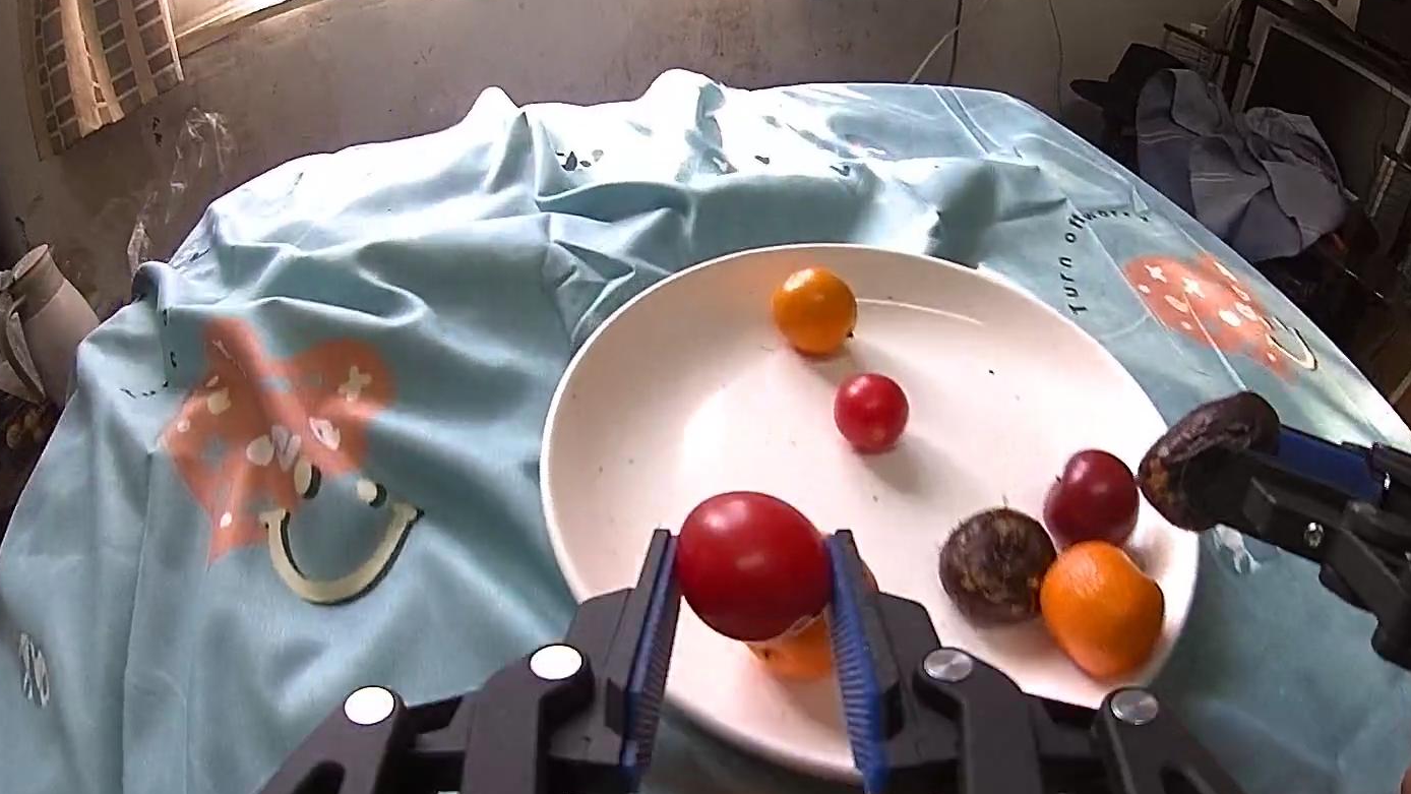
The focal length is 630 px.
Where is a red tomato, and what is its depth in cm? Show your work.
Pixel: (751, 565)
Opposite edges: (676, 567), (829, 567)
Size in pixels = 829 - 676 = 153 px
Physical size ≈ 2.8 cm
Distance = focal length × physical size / size in pixels = 630 × 2.8 / 153 = 11.5 cm
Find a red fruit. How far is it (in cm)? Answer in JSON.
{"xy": [1091, 501], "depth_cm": 19.9}
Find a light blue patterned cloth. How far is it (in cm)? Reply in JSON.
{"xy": [402, 299], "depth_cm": 27.1}
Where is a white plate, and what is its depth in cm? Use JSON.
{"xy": [684, 400], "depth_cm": 26.3}
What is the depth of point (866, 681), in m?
0.08
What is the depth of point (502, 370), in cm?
26.4
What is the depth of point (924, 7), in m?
0.96
